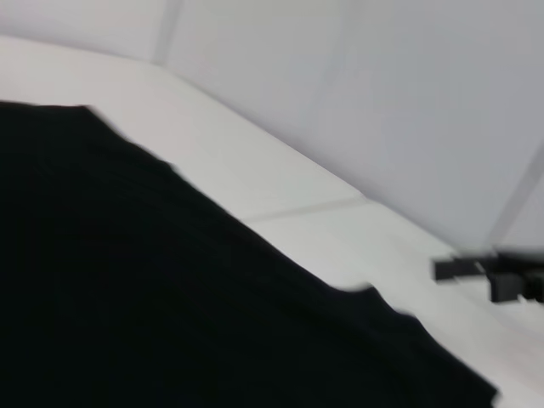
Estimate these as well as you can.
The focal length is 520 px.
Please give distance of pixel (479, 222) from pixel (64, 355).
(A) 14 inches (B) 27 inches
B
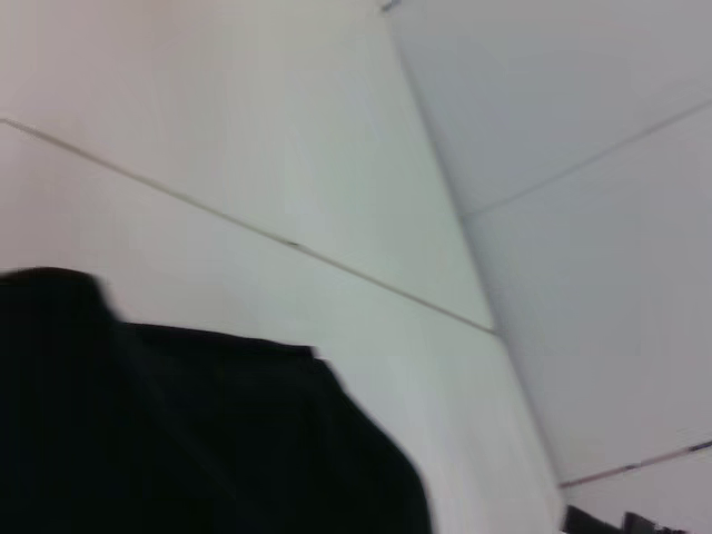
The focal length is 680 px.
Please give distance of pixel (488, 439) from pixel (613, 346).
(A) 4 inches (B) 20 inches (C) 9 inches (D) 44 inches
C
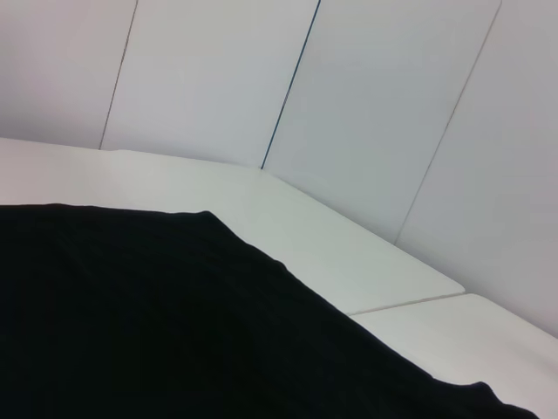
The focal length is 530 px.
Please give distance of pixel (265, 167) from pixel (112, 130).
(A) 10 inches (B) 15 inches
B
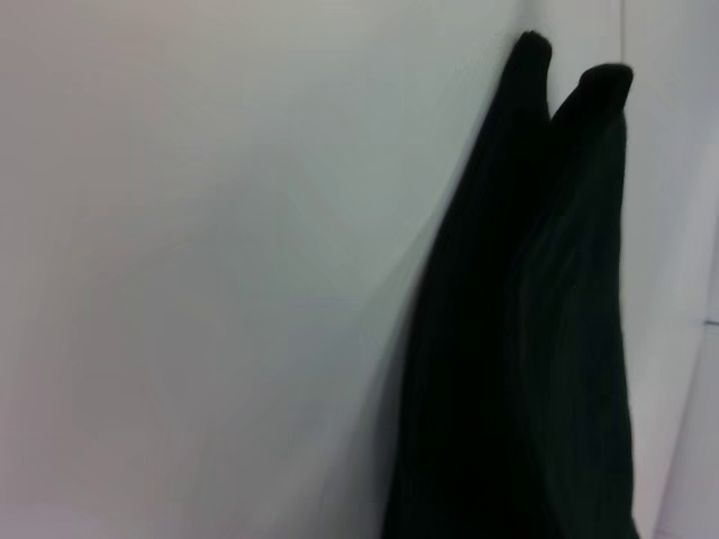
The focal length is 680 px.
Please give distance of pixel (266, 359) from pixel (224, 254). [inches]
1 inch
